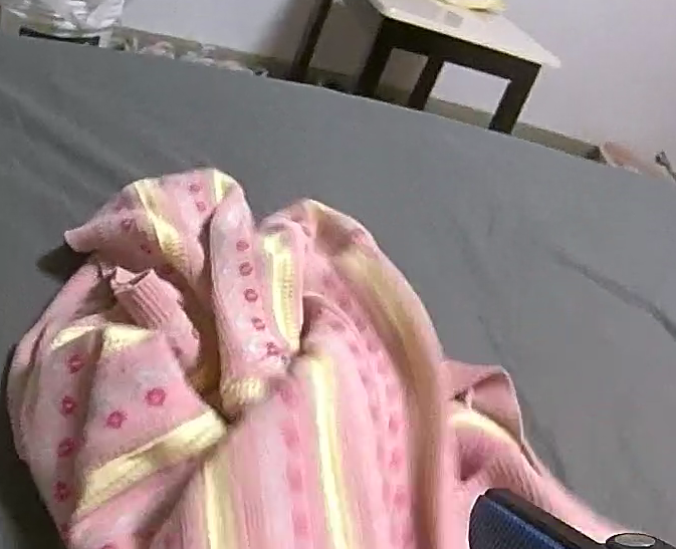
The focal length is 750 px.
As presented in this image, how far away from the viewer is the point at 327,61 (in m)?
1.722

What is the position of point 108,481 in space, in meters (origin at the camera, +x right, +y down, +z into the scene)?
(-0.079, 0.072, 0.247)

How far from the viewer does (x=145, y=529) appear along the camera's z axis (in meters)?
0.240

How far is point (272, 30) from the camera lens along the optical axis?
1.708 m

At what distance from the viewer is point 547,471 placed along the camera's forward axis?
1.329ft

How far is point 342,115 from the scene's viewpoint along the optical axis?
0.657m

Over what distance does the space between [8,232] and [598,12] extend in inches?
70.66

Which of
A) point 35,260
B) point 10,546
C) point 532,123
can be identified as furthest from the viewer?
point 532,123

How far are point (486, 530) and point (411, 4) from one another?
4.534 ft

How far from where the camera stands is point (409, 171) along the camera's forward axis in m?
0.622

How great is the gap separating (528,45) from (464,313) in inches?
44.97

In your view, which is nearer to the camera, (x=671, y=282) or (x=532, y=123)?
(x=671, y=282)

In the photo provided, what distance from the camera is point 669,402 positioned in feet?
1.666

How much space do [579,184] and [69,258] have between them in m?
0.544

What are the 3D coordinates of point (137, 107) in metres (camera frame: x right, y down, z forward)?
(-0.149, -0.128, 0.546)

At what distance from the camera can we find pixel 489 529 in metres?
0.128

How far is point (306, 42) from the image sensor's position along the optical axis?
1.681 meters

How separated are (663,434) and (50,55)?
54.9cm

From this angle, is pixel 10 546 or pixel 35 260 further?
pixel 35 260

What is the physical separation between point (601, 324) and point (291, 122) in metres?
0.295

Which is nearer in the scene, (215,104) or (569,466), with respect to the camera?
(569,466)

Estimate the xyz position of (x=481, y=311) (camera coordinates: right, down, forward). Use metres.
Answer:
(0.097, 0.024, 0.498)

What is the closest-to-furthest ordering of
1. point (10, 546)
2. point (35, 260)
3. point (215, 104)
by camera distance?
point (10, 546), point (35, 260), point (215, 104)
